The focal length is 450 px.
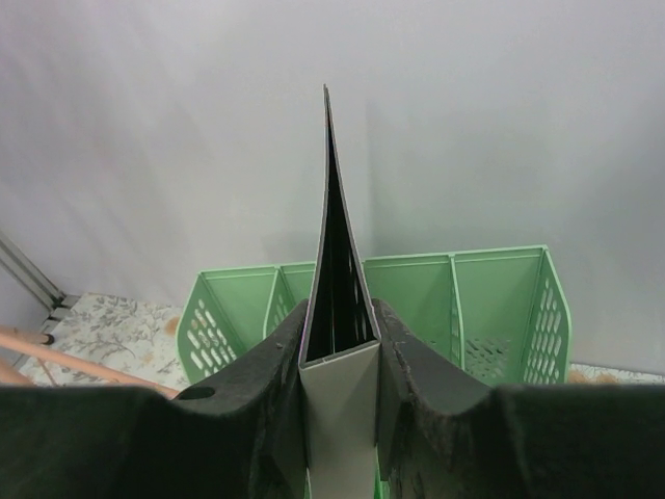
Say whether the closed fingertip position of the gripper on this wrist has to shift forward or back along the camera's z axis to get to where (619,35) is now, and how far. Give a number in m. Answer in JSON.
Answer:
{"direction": "forward", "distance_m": 0.161}

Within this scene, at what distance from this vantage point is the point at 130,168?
0.564 metres

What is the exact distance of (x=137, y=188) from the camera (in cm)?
58.7

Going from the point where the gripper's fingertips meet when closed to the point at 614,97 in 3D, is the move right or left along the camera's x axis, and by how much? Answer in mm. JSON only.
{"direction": "right", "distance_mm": 214}

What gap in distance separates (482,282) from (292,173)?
0.750 ft

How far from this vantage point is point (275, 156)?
48.0 centimetres

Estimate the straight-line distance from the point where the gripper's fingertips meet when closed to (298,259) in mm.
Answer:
451

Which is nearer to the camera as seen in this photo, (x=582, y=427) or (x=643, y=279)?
(x=582, y=427)

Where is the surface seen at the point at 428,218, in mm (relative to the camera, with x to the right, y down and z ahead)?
(103, -33, 480)

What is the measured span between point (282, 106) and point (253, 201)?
14.1 centimetres

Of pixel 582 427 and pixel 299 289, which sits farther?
pixel 299 289

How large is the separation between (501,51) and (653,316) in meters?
0.354

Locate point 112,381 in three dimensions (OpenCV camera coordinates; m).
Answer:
(-0.267, 0.160, 0.550)

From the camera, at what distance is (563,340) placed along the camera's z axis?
34.6cm

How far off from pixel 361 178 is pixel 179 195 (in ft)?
0.814

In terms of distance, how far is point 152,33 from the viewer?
41.9cm

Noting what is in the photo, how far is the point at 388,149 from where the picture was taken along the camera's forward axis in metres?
0.433

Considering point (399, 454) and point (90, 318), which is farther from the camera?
point (90, 318)

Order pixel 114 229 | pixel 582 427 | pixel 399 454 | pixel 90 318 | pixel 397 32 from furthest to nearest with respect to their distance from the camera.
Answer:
pixel 90 318 > pixel 114 229 > pixel 397 32 > pixel 399 454 > pixel 582 427

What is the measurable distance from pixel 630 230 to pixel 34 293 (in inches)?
37.88

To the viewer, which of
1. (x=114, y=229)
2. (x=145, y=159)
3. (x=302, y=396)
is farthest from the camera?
(x=114, y=229)

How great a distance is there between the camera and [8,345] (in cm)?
49.6

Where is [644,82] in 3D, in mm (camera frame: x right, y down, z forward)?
(232, -124, 325)

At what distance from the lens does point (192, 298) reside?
421 millimetres

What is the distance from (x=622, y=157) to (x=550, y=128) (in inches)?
2.62

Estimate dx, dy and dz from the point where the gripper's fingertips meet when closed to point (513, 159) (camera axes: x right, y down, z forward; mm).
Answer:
(160, -101, 252)

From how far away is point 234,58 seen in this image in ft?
1.355
